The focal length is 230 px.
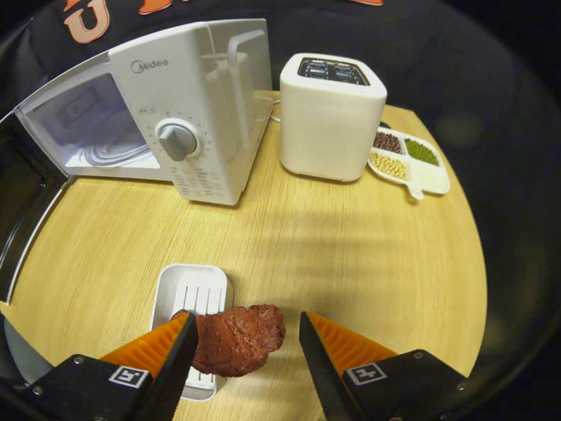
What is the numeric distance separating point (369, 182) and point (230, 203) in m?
0.21

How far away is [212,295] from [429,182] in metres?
0.38

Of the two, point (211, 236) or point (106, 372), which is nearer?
point (106, 372)

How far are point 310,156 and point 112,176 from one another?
33.9cm

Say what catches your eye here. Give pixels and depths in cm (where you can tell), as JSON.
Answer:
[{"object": "round dial", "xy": [177, 140], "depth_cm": 18.8}, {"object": "glass turntable", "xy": [117, 154]}, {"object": "divided dish", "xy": [411, 162], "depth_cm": 35.6}, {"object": "white toaster", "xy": [330, 121], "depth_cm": 24.4}, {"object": "meat", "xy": [239, 338], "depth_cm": 13.1}, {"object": "white ribbed tray", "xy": [191, 293], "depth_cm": 21.7}]

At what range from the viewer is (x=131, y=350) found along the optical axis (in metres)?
0.08

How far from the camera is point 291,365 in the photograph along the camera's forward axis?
18.8 centimetres

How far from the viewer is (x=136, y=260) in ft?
0.83

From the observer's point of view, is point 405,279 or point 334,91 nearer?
point 334,91

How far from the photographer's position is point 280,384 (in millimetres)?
175

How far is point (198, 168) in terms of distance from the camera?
9.09 inches

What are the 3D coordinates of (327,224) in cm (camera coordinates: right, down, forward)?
(6.1, 1.9, 29.0)

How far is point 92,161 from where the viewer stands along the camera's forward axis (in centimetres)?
32.2

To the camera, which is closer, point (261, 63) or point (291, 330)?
point (291, 330)

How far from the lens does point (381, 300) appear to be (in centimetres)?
23.2

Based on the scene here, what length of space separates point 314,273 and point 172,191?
9.60 inches

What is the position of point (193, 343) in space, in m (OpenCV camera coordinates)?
(-0.052, 0.097, 0.116)

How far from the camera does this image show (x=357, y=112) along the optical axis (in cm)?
22.6
